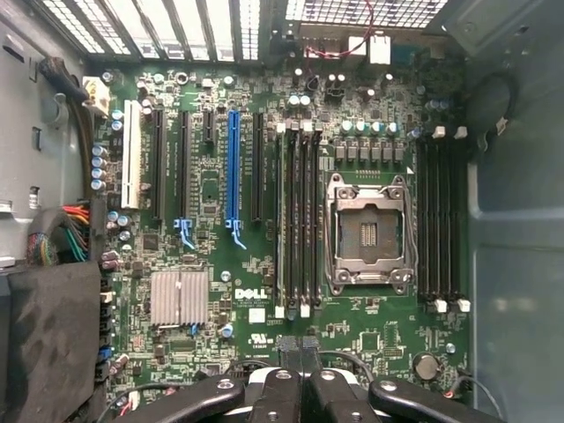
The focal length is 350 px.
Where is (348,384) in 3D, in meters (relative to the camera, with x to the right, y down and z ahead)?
(0.018, 0.046, 0.094)

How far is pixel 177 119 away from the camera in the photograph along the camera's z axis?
0.293 metres

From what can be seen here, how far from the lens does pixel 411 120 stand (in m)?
0.313

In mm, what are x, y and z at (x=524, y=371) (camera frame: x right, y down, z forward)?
(176, 113, 248)

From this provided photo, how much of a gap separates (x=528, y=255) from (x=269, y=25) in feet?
0.807

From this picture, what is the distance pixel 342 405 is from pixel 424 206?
0.856 ft

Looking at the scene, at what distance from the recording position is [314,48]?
29.4cm

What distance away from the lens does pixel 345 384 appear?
0.306ft

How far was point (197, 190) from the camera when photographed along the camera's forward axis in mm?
295

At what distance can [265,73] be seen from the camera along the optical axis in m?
0.305

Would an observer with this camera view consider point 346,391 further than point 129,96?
No

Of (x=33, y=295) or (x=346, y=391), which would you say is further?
(x=33, y=295)

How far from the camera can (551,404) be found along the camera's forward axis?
0.227 metres

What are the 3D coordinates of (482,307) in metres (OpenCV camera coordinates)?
(0.171, 0.078, 0.293)

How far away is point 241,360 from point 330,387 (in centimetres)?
21.8

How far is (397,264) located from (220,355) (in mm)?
170

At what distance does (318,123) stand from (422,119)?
0.101 m

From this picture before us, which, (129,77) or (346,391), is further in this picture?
(129,77)

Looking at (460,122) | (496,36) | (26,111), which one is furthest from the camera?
(460,122)

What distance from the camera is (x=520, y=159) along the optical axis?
0.258 meters

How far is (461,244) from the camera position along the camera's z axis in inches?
12.27

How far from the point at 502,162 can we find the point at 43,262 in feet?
1.115

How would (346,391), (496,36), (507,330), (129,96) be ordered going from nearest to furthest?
(346,391) → (496,36) → (507,330) → (129,96)
